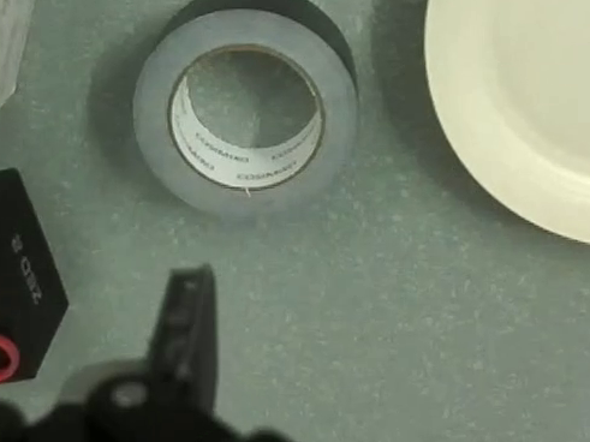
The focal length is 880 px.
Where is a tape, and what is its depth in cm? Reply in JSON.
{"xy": [230, 179], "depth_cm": 48.4}
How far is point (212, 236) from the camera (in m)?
0.547
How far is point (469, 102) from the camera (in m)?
0.476
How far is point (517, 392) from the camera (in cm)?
58.4
